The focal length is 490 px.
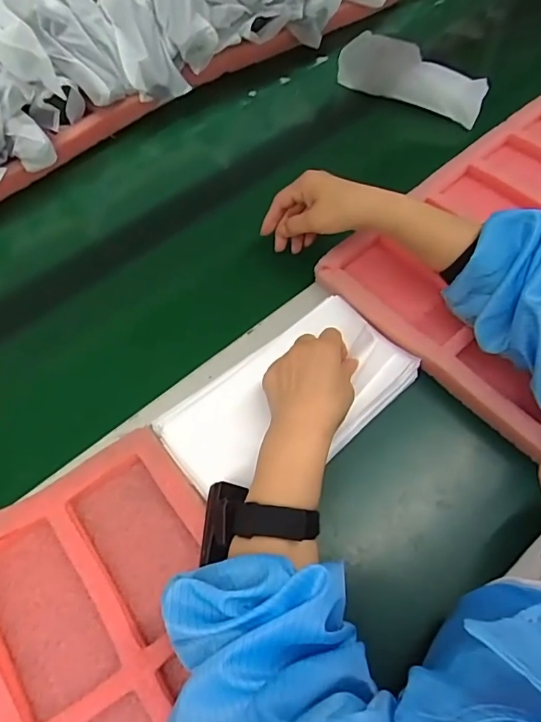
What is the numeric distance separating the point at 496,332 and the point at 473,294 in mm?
41

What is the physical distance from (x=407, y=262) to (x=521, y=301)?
16.1cm

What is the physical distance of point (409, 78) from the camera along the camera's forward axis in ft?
2.302

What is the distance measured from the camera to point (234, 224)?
63.9cm

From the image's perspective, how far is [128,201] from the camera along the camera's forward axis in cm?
75.7

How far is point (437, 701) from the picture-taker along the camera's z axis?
214 mm

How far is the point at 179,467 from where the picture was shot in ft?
1.448

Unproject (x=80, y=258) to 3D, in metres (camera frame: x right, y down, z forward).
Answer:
(-0.235, -0.127, 0.604)

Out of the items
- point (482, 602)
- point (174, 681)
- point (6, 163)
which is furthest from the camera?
point (6, 163)

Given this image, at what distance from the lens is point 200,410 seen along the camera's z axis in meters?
0.473

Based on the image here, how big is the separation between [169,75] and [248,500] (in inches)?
24.26

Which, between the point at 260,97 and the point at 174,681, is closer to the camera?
the point at 174,681

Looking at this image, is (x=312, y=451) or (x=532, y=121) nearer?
(x=312, y=451)

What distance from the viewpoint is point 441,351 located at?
481 millimetres

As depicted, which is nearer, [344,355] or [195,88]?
[344,355]

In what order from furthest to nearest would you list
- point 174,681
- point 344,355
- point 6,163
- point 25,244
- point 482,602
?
point 25,244, point 6,163, point 344,355, point 174,681, point 482,602

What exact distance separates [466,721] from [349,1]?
0.991m

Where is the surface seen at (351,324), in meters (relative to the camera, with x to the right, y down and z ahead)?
(0.083, -0.037, 0.503)

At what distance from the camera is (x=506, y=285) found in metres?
0.434

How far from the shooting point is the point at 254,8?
28.63 inches

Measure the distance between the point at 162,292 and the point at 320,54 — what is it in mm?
507

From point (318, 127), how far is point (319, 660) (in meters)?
0.671

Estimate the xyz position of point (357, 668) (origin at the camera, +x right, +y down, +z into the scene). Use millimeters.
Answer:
(57, 200, 318)
